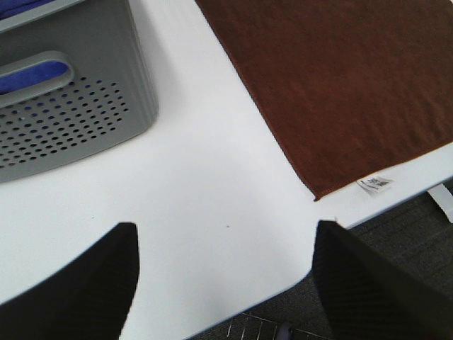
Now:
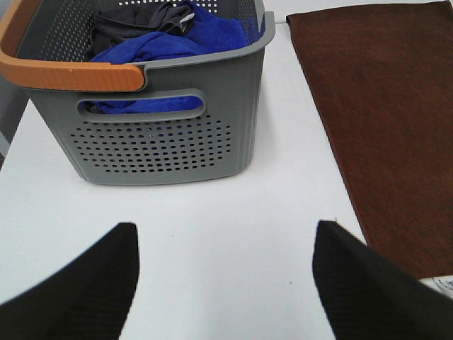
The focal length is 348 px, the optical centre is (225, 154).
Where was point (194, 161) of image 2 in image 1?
[90, 132]
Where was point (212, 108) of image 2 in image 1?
[84, 68]
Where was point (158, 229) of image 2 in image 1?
[73, 216]
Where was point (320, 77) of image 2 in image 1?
out of view
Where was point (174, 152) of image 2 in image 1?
[61, 129]
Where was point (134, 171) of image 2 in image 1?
[22, 161]
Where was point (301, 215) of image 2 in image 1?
[224, 155]
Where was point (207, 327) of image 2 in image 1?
[155, 299]
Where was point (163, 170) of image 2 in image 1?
[57, 150]
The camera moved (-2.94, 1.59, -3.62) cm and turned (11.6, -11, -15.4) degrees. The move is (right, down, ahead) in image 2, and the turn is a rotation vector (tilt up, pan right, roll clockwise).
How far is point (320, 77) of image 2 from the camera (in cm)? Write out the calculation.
Match in image 1: out of view, so can't triangulate
Depth by eye ~ 58.5 cm
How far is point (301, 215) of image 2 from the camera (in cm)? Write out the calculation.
Match in image 1: (224, 155)
Lens distortion: small
With the camera's turn undone = (224, 155) rotated by (-11.6, 11, 15.4) degrees = (282, 235)
Shift in y = 235 - 215 = 20 px
Pixels from centre = 235 - 154 = 81 px
Depth = (focal length * move down - pixels from centre * move ahead) / shift = (348 * 1.59 - 81 * (-3.62)) / 20 = (553.32 - (-293.22)) / 20 = 846.54 / 20 = 42.3 cm
